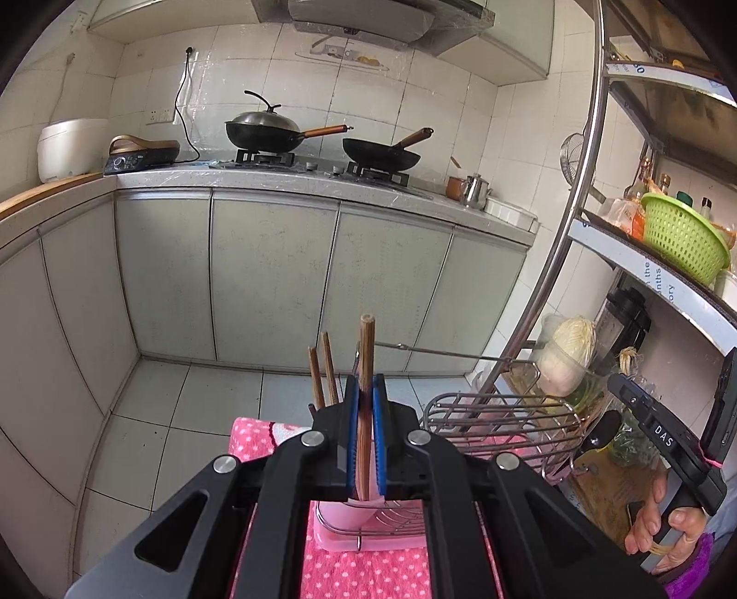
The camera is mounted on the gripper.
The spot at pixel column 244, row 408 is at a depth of 37.2 in.
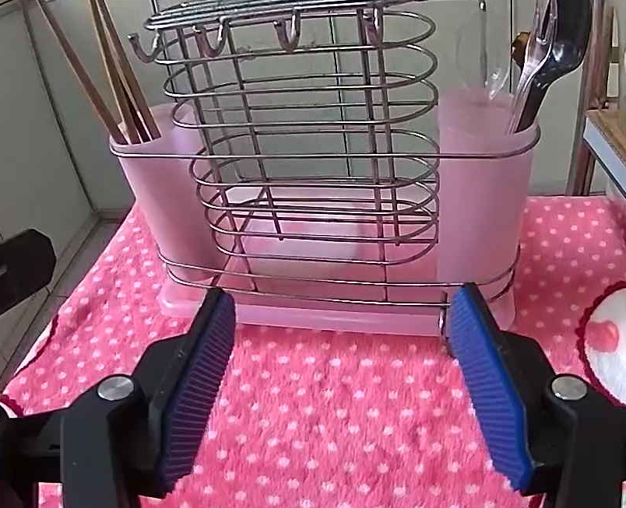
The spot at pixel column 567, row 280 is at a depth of 13.8 in.
